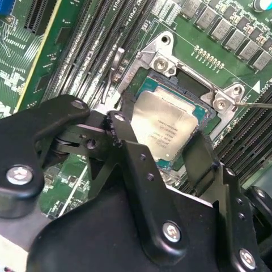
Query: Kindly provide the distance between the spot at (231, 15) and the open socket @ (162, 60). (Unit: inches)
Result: Around 2 inches.
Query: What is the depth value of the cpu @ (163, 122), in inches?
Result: Around 6 inches.
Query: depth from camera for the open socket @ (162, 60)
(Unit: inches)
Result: Around 5 inches.
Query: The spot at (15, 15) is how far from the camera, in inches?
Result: Around 5 inches.
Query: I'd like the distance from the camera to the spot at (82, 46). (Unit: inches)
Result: Around 5 inches.
